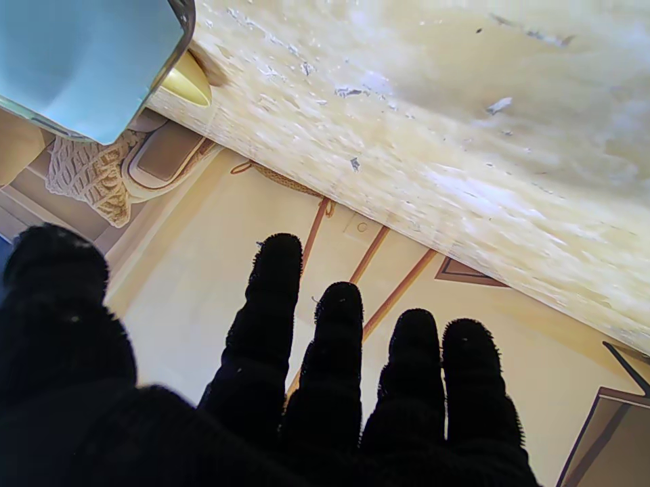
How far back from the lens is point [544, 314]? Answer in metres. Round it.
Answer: 0.46 metres.
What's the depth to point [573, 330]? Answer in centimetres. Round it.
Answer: Approximately 45 centimetres.
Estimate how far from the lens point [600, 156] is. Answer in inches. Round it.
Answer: Around 5 inches.
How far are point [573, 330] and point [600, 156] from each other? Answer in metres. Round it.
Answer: It's about 0.40 metres.
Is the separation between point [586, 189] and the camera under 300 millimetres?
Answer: Yes
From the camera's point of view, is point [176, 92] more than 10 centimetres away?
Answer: Yes
